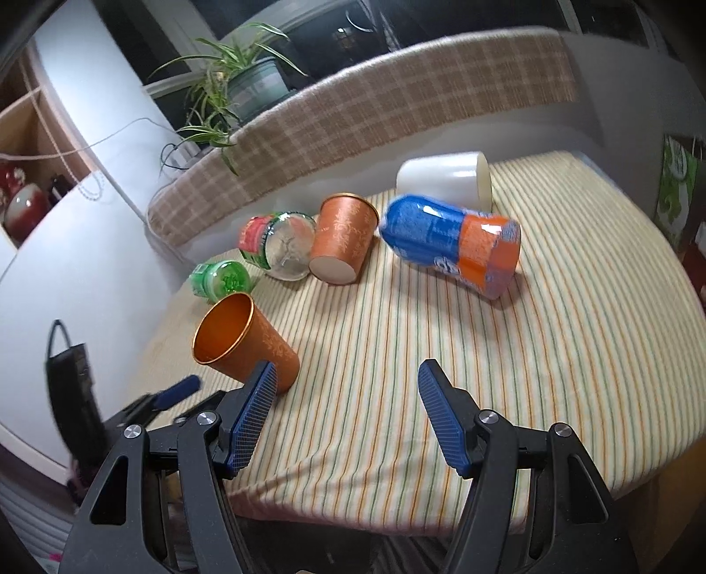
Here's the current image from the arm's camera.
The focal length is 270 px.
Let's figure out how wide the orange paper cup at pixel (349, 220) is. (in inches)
2.3 in.
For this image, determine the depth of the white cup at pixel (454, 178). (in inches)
8.9 in.
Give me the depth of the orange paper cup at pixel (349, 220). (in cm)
27.2 cm.
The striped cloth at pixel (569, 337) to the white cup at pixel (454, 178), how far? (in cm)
17.3 cm.
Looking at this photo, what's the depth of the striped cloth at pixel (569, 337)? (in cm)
14.6 cm.
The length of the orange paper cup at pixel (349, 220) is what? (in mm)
100 mm.
